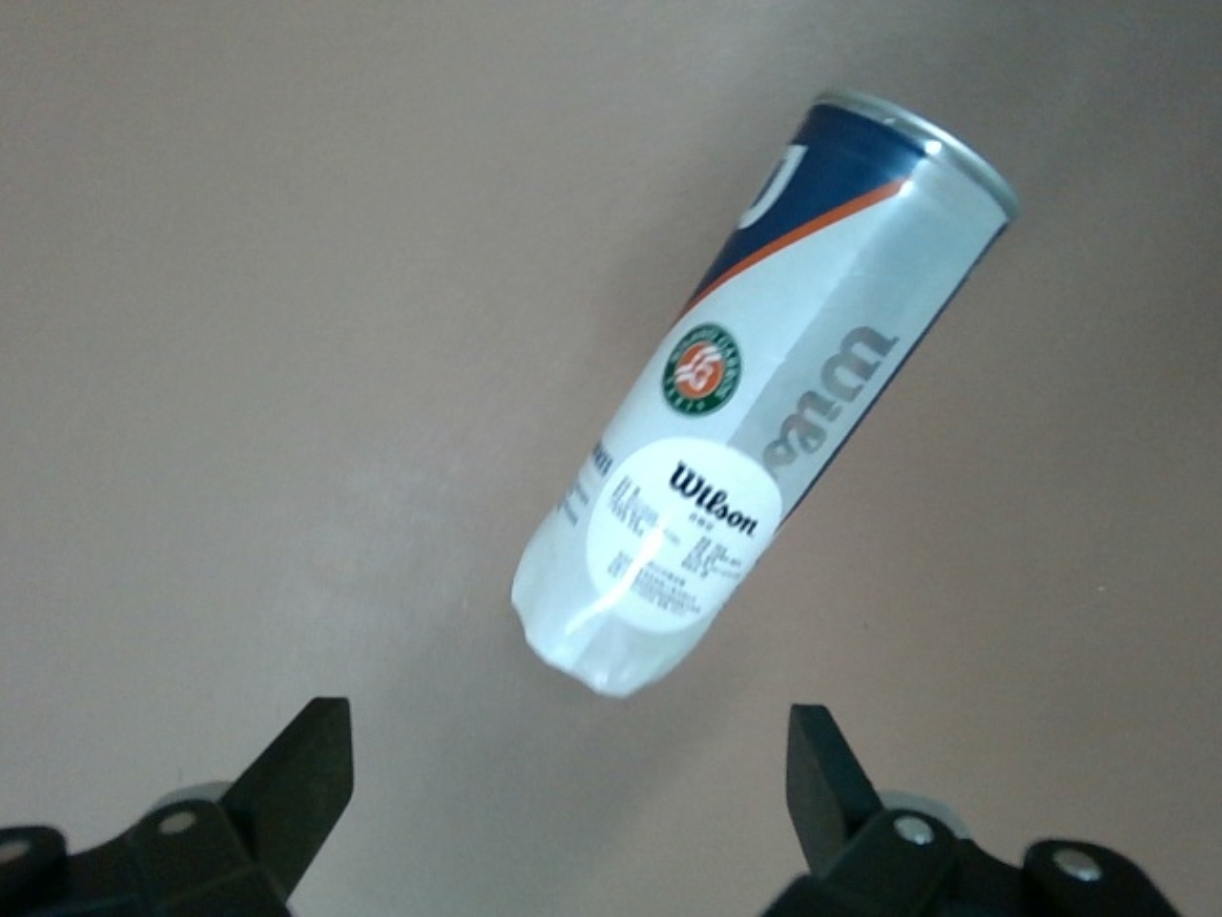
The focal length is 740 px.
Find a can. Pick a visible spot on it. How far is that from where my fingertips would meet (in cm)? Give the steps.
Where the fingertips would meet: pixel (570, 746), depth ≈ 16.4 cm
Can: pixel (875, 211), depth ≈ 21.3 cm
Forward = object depth - fingertip depth = 21.3 - 16.4 = 4.9 cm
Right of the fingertips ≈ 8.5 cm
Down from the fingertips ≈ -13.6 cm
Distance = √(forward² + right² + down²) = √(4.9² + 8.5² + (-13.6)²) = 16.8 cm
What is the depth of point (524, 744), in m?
0.358
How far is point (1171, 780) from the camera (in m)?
0.341
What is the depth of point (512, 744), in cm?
35.9
